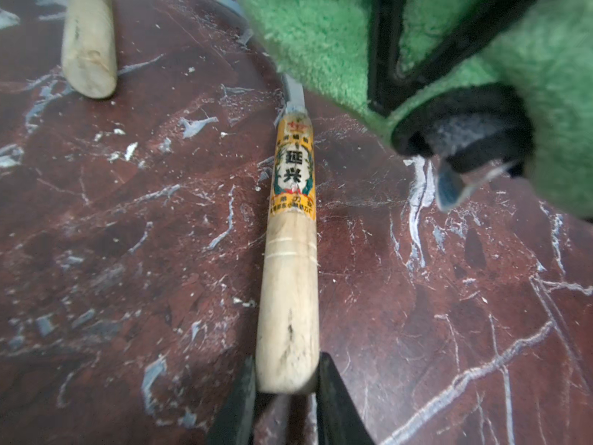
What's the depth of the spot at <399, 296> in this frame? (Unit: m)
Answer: 0.134 meters
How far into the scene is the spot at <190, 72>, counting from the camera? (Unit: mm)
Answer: 170 millimeters
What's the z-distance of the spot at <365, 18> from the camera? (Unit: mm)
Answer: 87 millimeters
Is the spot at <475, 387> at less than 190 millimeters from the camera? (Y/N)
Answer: Y
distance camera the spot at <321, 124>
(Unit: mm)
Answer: 182 millimeters
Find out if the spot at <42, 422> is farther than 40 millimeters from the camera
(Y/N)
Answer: Y
